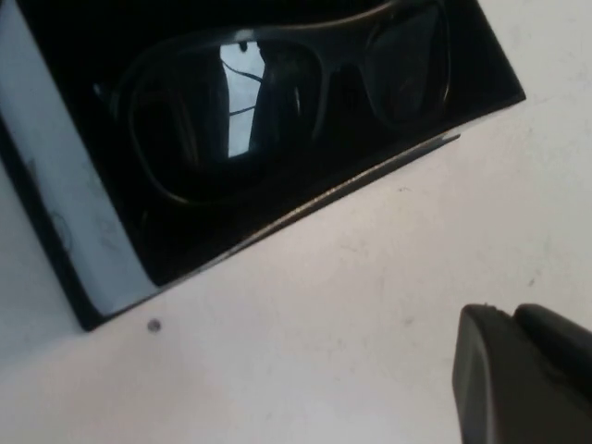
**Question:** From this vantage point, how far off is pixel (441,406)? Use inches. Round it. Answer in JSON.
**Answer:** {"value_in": 8}

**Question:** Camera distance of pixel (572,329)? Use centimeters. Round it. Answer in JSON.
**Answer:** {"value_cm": 10}

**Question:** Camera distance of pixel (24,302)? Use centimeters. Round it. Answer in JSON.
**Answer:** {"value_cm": 15}

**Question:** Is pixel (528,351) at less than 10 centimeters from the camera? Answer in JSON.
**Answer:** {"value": true}

